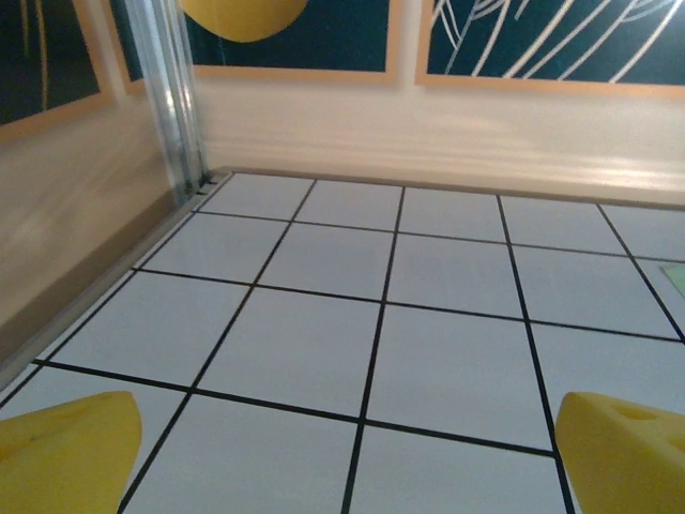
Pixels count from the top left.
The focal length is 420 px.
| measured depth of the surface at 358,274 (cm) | 34 |
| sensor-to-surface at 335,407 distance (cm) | 23 |
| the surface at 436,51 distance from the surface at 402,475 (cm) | 38 |
